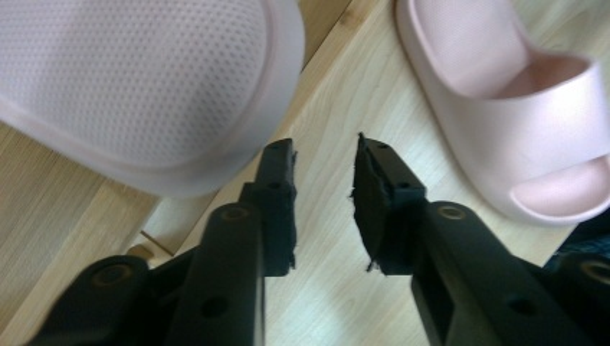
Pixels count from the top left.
**Question:** Find the distance between the point at (87,175) and the point at (459,166). Give it in inches.
**Answer:** about 14.5 inches

**Question:** Looking at this photo, what's the depth of the point at (87,175)? Give it in inches.
**Answer:** about 12.2 inches

**Question:** which one closer to camera, the point at (223,193) or the point at (479,113)?
**Answer:** the point at (479,113)

**Question:** What's the depth of the point at (338,238) in this frame? Give it in inches.
**Answer:** about 12.0 inches

**Question:** depth of the point at (597,160)
Give it in inches.
**Answer:** about 10.1 inches

